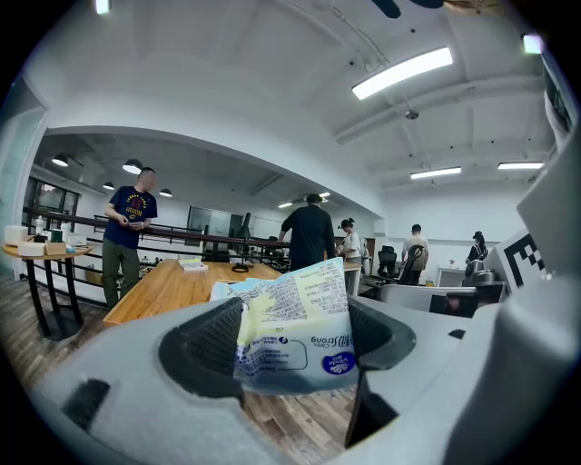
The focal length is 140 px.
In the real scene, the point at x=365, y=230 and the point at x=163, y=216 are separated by 27 feet, point to point.
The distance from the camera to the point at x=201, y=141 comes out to 4 feet.
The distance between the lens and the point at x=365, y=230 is 15 feet.
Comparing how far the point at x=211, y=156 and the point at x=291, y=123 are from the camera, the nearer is the point at x=291, y=123.
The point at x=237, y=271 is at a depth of 3 feet.
